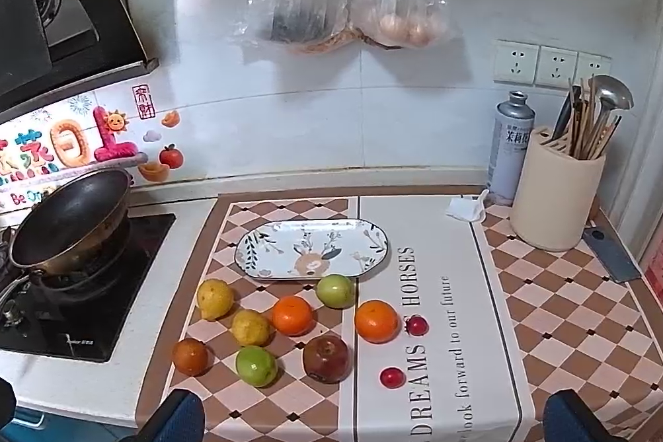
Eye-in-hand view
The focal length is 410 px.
the dark reddish apple @ 326,356 span across = 6.4 cm
sensor-to-pan @ 80,216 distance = 73.2 cm
